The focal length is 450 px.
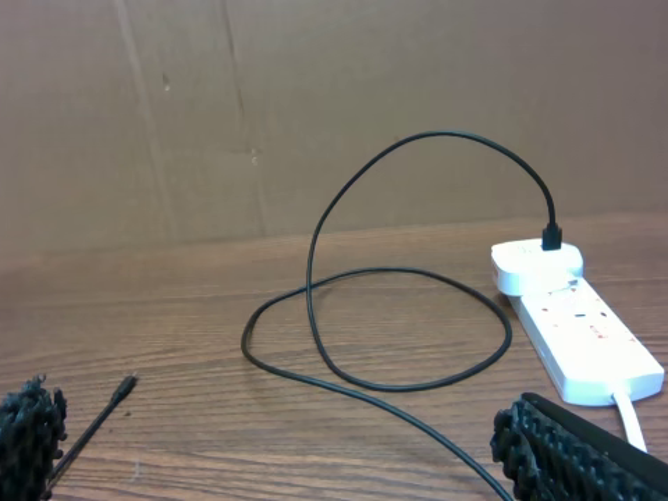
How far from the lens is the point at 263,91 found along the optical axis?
57.4 cm

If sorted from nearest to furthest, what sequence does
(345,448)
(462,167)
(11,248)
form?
1. (345,448)
2. (462,167)
3. (11,248)

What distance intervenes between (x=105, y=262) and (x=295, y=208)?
0.296 metres

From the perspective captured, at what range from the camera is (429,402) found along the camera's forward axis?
340 millimetres

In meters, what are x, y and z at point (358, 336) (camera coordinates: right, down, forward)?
(0.021, 0.079, 0.419)

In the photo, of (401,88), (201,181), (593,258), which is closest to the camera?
(593,258)

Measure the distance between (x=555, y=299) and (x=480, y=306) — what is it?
68 mm

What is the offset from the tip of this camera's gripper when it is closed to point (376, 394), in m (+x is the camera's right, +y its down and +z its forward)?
(0.041, 0.077, 0.259)

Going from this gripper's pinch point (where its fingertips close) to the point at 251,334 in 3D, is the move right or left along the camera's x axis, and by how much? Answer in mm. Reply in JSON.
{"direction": "left", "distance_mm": 73}

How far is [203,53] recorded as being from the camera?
1.839 ft

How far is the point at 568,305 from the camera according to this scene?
0.383 meters

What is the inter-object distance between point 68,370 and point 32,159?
0.393 metres

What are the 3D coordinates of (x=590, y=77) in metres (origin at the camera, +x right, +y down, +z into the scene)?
(0.289, -0.196, 0.535)

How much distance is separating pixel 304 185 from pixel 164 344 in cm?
28.9

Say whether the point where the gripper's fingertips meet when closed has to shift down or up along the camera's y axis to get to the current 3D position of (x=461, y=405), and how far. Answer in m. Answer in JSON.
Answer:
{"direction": "down", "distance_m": 0.077}

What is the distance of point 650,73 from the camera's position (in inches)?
20.82

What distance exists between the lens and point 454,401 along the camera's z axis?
0.338 meters

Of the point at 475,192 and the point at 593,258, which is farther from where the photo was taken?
the point at 475,192

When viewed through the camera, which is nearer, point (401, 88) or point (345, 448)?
point (345, 448)

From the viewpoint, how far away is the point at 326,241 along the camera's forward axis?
2.024 ft

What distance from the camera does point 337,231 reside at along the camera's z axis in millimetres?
642

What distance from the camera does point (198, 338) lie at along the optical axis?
0.443m

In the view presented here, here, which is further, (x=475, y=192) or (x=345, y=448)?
(x=475, y=192)

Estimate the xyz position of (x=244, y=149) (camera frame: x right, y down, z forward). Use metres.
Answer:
(-0.123, -0.138, 0.608)

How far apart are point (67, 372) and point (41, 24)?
46.2 centimetres

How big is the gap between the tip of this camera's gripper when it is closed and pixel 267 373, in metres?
0.303

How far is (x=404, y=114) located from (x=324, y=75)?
11.0 centimetres
